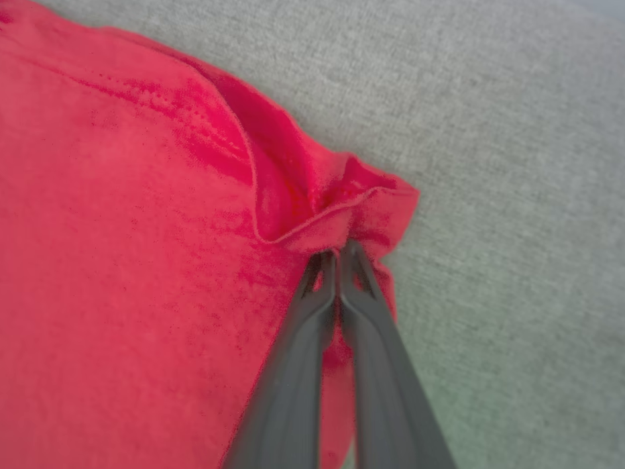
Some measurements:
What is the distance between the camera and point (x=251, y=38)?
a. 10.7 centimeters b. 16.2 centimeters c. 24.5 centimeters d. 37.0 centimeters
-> a. 10.7 centimeters
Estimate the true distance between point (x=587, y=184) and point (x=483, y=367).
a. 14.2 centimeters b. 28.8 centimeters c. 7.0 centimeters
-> c. 7.0 centimeters
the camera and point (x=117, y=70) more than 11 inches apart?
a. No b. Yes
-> a. No
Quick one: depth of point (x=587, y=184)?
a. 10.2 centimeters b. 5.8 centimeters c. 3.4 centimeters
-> a. 10.2 centimeters
